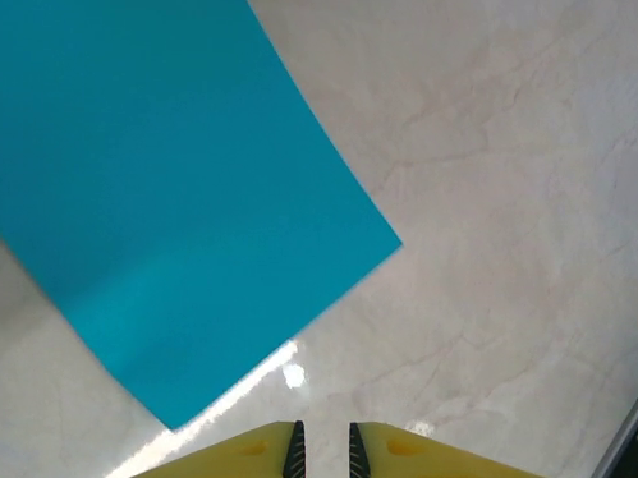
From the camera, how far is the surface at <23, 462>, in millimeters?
122 mm or so.

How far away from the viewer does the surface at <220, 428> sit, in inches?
Estimated at 6.1 in.

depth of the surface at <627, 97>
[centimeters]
Estimated at 33.0 cm.

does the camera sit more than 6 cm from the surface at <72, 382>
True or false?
true

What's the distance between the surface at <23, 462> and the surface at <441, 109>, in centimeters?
About 19.2 cm.

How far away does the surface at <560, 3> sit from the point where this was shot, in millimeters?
It's roughly 275 mm from the lens.

